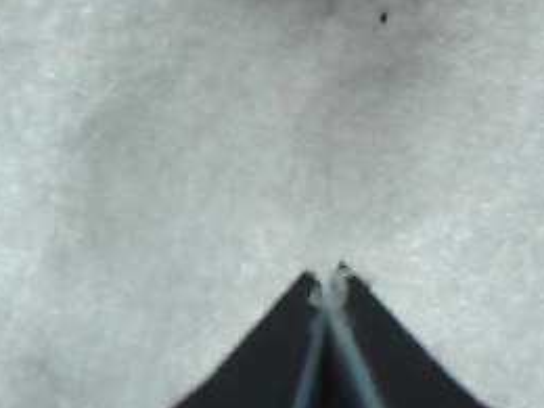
Operator: Pick the farther one: the spot at (519, 222) or the spot at (99, 21).
Robot: spot at (99, 21)
Operator: Report the depth value at the spot at (44, 28). Give it in cm. Digits only.
Robot: 45.2
Operator: Could you estimate how far the spot at (191, 312) is from the camera? Give it in cm. Digits only.
Robot: 37.8
Operator: Please report the distance between the lens and the spot at (3, 392). Give it in cm. Digits only.
Robot: 42.3
